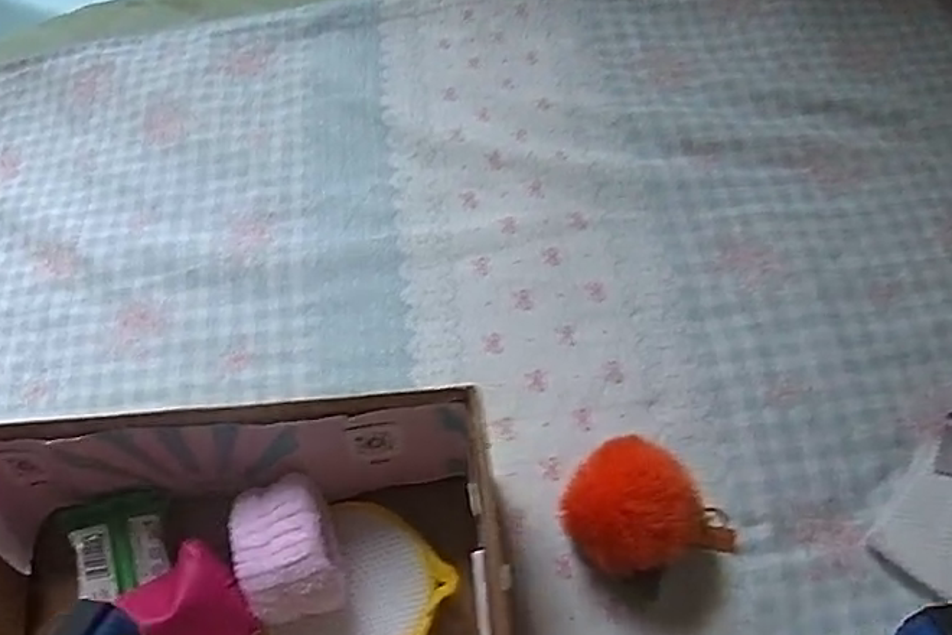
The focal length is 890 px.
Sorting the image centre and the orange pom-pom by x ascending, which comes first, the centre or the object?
the centre
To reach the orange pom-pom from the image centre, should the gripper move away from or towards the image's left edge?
away from
